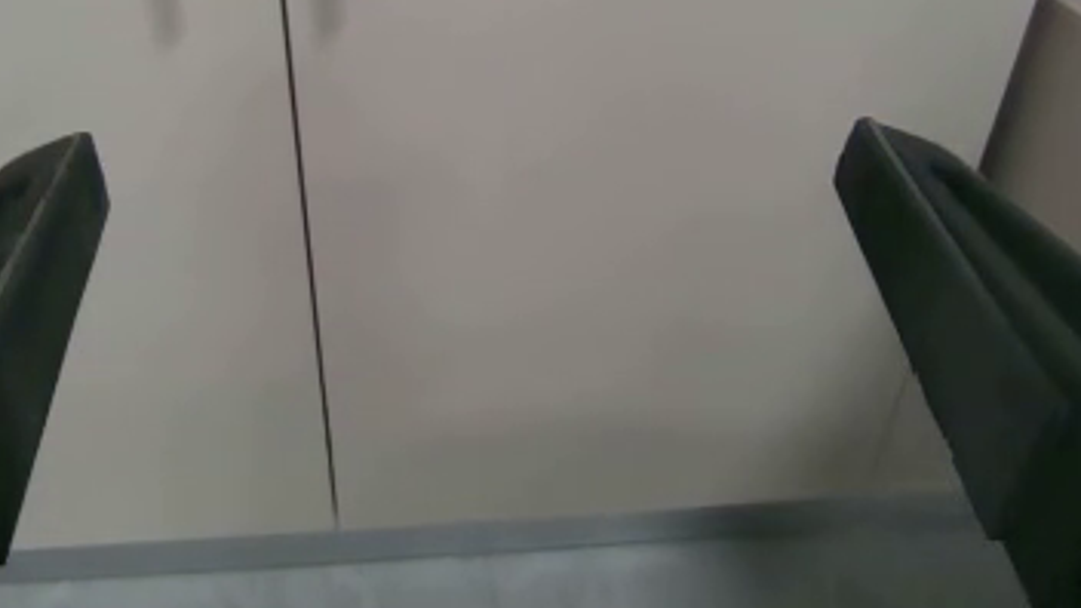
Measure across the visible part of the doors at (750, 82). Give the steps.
True size: about 39.4 cm
Opposite edges: (299, 82), (1002, 82)
Apparent size = 1002 - 299 = 703 px
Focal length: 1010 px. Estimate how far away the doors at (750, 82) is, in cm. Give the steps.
Distance = focal length * true size / apparent size = 1010 * 39.4 / 703 = 56.6 cm
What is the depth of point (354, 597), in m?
0.81
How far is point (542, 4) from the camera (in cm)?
51.4
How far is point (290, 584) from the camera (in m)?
0.82
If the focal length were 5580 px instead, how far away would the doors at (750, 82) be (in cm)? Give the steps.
Distance = focal length * true size / apparent size = 5580 * 39.4 / 703 = 312.7 cm
